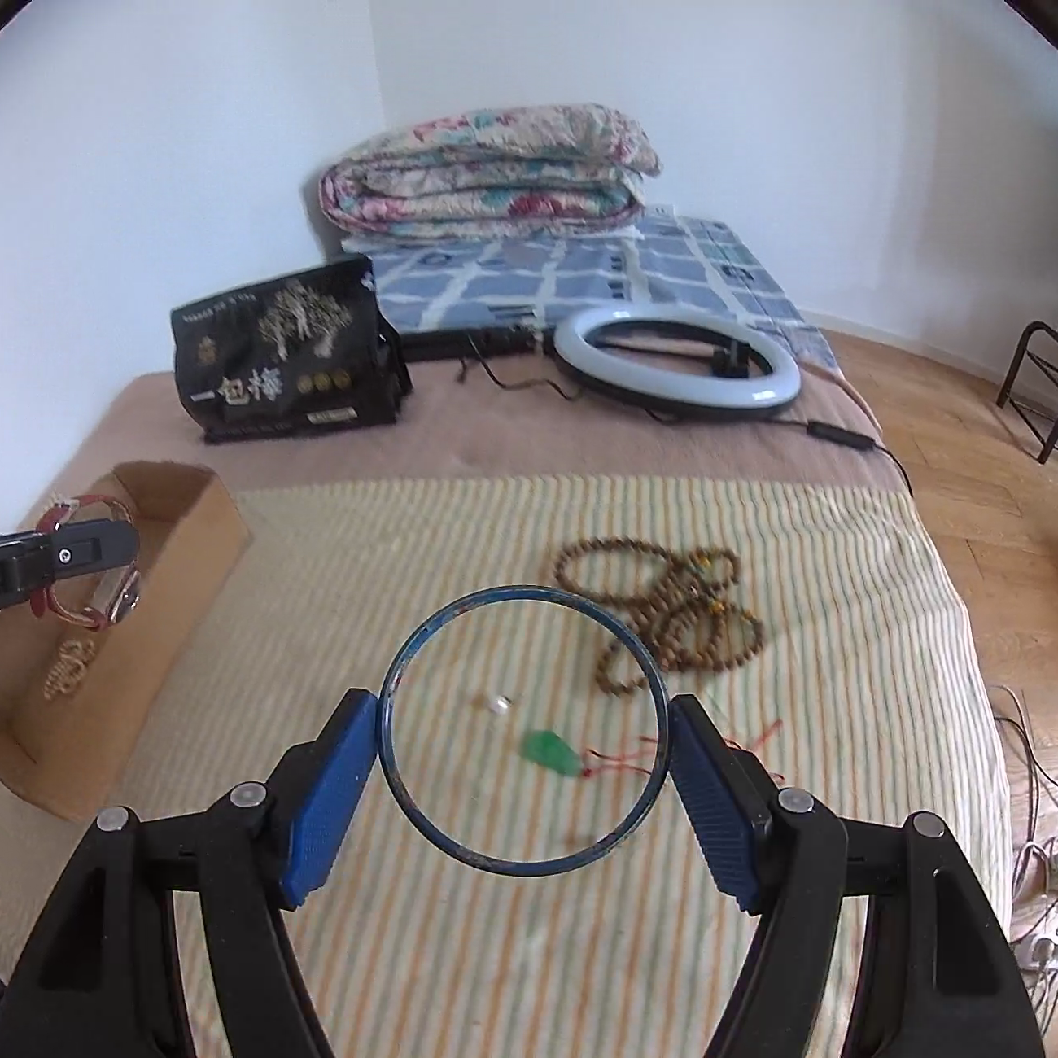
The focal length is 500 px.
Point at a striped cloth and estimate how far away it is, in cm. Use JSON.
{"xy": [419, 953], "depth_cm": 16.8}
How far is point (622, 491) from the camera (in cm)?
33.9
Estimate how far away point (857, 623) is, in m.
0.25
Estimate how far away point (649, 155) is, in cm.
73.7
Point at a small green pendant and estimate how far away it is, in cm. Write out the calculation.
Location: (545, 747)
Endpoints: (523, 738), (583, 765)
Size in pixels = sqrt((583 - 523)**2 + (765 - 738)**2) = 66 px
Physical size ~ 3.2 cm
Depth = focal length * physical size / size in pixels = 500 * 3.2 / 66 = 24.2 cm
